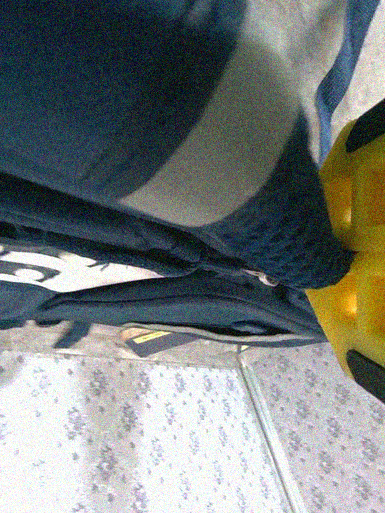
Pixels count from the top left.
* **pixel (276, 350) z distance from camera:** 95.9 cm
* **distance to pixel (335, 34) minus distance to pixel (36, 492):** -19.8 cm
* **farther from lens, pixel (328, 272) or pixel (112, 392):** Pixel (112, 392)
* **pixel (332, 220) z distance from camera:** 7.1 cm
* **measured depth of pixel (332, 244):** 6.2 cm
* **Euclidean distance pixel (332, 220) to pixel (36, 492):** 52.4 cm
